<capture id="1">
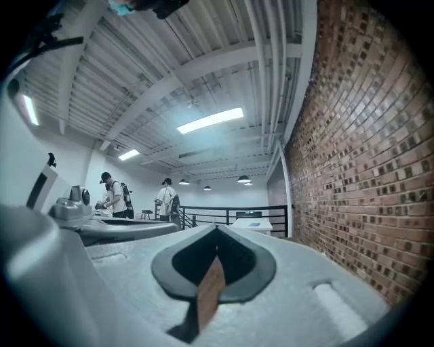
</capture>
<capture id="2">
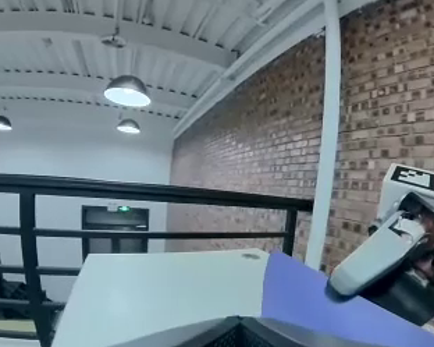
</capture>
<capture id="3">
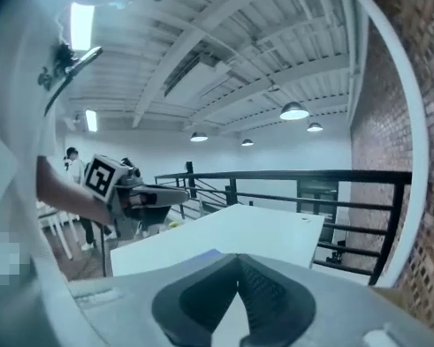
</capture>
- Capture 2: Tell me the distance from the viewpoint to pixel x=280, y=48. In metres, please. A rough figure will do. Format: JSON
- {"result_m": 2.0}
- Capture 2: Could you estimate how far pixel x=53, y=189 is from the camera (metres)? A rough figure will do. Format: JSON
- {"result_m": 0.8}
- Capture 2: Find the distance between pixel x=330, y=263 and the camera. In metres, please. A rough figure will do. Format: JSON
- {"result_m": 1.1}
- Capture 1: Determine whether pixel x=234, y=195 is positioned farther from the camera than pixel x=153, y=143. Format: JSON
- {"result": true}
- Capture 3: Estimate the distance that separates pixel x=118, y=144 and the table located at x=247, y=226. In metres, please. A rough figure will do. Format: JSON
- {"result_m": 4.9}
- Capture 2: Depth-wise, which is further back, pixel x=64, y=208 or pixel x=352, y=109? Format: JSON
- {"result": "pixel x=64, y=208"}
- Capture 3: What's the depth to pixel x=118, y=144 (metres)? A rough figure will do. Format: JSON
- {"result_m": 4.0}
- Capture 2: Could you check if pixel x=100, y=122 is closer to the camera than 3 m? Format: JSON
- {"result": false}
